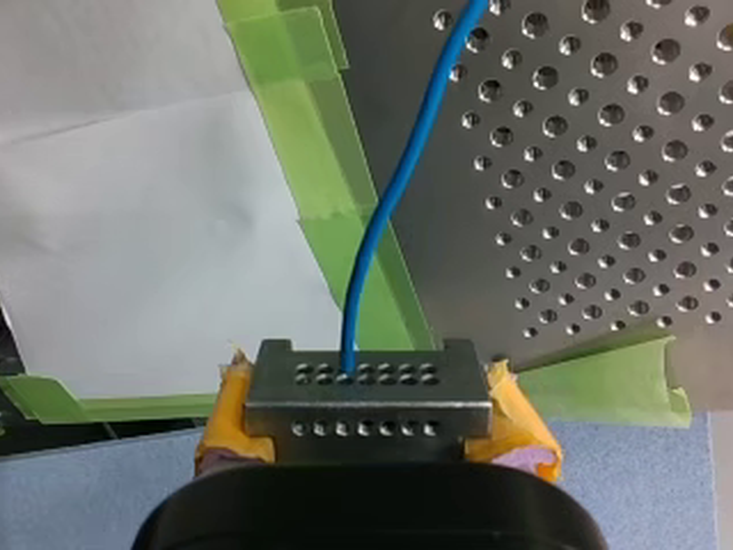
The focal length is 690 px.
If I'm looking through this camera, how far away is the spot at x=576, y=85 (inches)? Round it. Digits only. 10
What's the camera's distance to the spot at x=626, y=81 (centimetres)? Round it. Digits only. 25
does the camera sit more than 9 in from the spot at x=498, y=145 Yes
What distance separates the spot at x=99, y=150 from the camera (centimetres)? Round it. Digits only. 34
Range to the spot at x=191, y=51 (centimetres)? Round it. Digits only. 28
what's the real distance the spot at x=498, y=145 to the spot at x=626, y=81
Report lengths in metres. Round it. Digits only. 0.05
